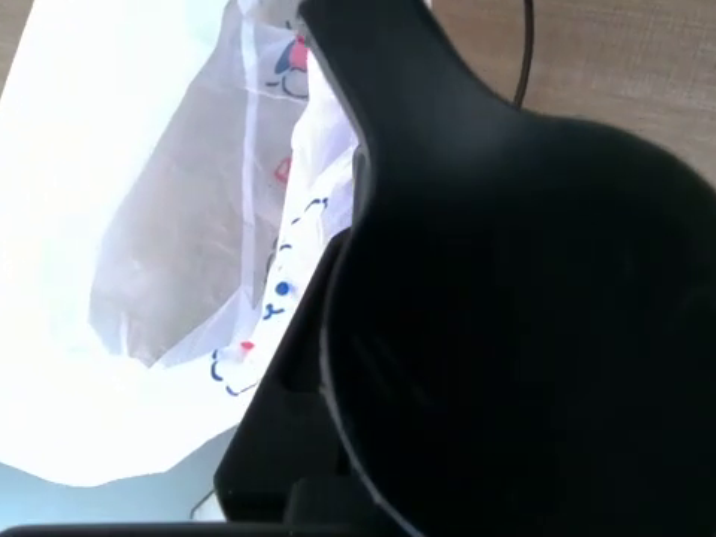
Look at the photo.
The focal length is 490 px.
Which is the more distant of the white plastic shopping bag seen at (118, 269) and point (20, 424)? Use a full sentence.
Of the white plastic shopping bag seen at (118, 269) and point (20, 424), the one sitting further away is the white plastic shopping bag seen at (118, 269).
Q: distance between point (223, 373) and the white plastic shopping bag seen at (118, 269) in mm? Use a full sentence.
The distance from point (223, 373) to the white plastic shopping bag seen at (118, 269) is 171 mm.
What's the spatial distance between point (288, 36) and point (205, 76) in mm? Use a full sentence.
The real-world distance between point (288, 36) and point (205, 76) is approximately 63 mm.
